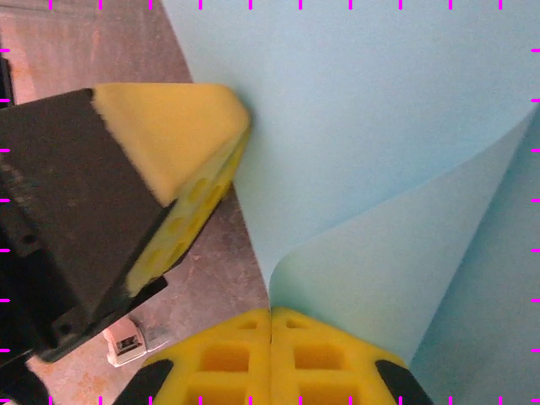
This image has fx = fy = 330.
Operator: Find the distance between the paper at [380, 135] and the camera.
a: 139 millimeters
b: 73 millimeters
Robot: b: 73 millimeters
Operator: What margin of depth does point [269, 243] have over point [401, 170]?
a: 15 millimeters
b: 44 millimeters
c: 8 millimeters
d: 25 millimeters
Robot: b: 44 millimeters
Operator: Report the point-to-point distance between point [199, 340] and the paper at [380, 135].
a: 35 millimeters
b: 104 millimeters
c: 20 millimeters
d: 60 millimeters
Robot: d: 60 millimeters
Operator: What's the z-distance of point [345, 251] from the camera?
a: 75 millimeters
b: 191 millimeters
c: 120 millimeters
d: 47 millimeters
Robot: a: 75 millimeters
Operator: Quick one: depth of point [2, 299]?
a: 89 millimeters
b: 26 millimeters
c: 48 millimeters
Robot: a: 89 millimeters
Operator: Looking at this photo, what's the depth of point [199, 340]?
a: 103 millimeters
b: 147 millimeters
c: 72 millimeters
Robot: c: 72 millimeters
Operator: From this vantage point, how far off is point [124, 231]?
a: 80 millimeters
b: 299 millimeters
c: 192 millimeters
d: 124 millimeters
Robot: a: 80 millimeters
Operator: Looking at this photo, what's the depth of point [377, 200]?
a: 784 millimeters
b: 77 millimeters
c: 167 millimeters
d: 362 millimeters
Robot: b: 77 millimeters
